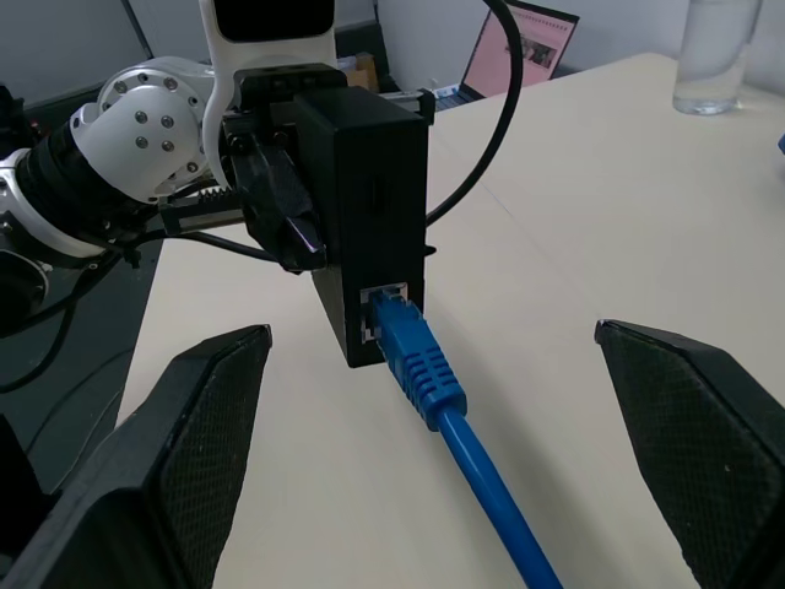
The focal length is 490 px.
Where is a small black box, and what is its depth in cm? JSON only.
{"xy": [363, 147], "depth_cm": 11.2}
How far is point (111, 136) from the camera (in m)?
0.23
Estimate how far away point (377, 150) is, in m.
0.11
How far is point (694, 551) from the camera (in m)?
0.07
